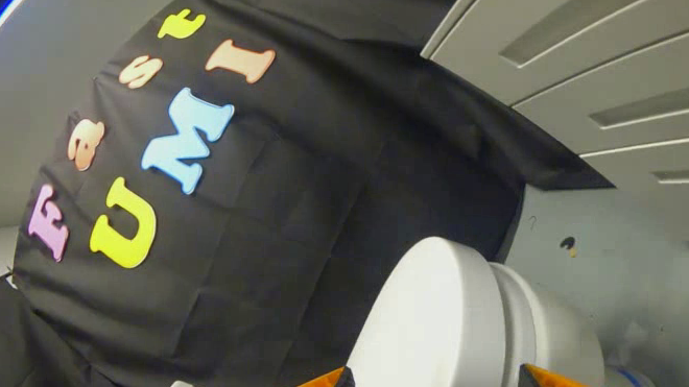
Query: I wonder if the grey panelled door at x=683, y=70 is further away from the camera than the point at x=594, y=223.
Result: no
Query: I wonder if the toilet bowl at x=561, y=337 is further away from the camera than the point at x=269, y=170.
Result: no
Query: I wonder if the point at x=196, y=117 is further away from the camera than the point at x=350, y=270.
Result: yes
Query: Length of the straight line joining the point at x=269, y=170 and the grey panelled door at x=683, y=70, in mm?
Result: 1120
Query: Report the depth value at the point at x=511, y=161. (in mm)
Result: 1067
Query: What's the straight distance from the point at x=350, y=270 over to the point at x=319, y=109, in mm?
Result: 643
